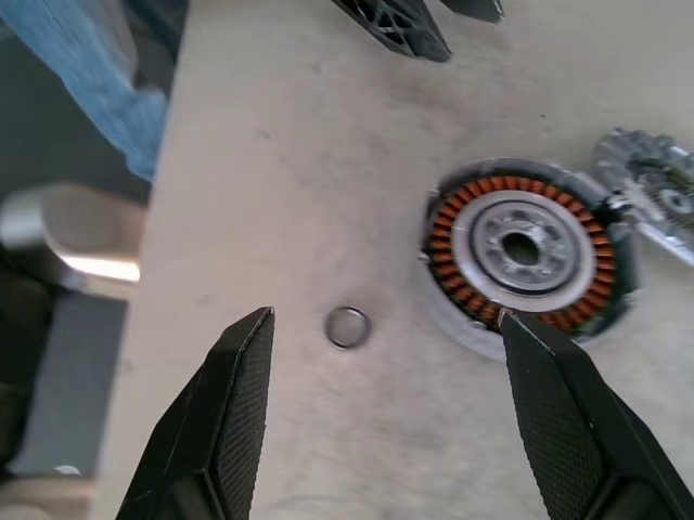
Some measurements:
Distance from camera: which is greater, the spot at (448, 384) or the spot at (583, 410)?
The spot at (448, 384).
How much distance separates the camera from the spot at (575, 308)? No need to be exact. Write numbers in words.
One hundred sixty-one millimetres.
For this image, determine the depth of the spot at (566, 362). No need to be exact. Write numbers in words.
Seventy-seven millimetres.
How distant is the spot at (448, 384) from the spot at (372, 176)? No need to be exact. Write numbers in words.
One hundred three millimetres.
The spot at (647, 204): more than 300 millimetres from the lens or not?
No.
